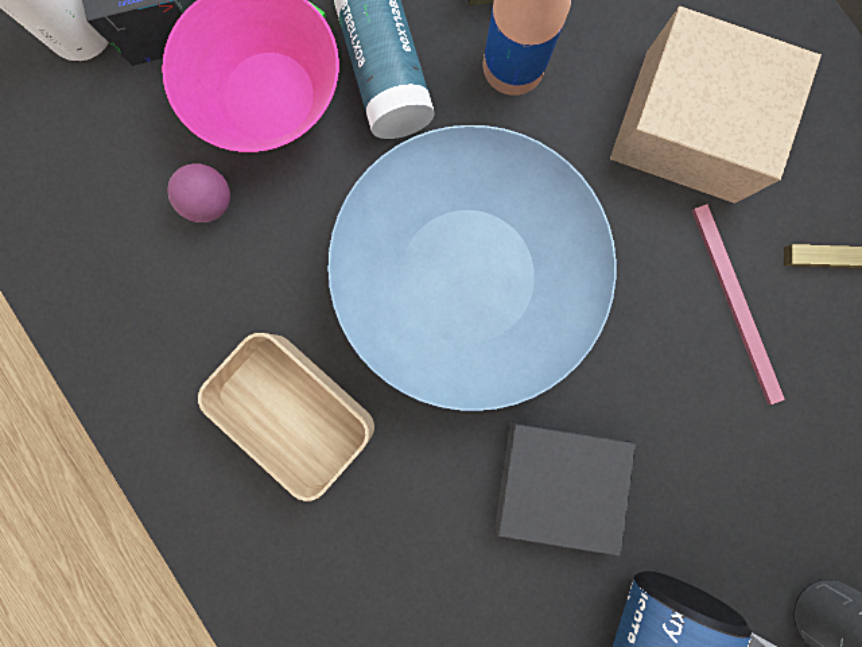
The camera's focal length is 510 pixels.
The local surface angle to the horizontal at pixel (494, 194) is 38 degrees.
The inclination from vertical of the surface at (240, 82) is 90 degrees.
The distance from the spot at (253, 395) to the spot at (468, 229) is 20.9cm.
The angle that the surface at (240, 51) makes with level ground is 56 degrees.
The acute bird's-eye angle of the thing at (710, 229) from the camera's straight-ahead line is 20 degrees.
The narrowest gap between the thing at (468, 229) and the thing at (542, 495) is 2.9cm.
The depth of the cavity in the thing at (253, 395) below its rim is 3.4cm.
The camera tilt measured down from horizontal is 86 degrees.
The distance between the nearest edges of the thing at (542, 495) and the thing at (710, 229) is 11.4cm.
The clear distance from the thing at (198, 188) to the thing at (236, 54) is 2.1cm.
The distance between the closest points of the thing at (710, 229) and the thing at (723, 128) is 1.0cm.
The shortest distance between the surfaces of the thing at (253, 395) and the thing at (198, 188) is 9.5cm.
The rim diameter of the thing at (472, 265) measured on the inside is 19.5cm.
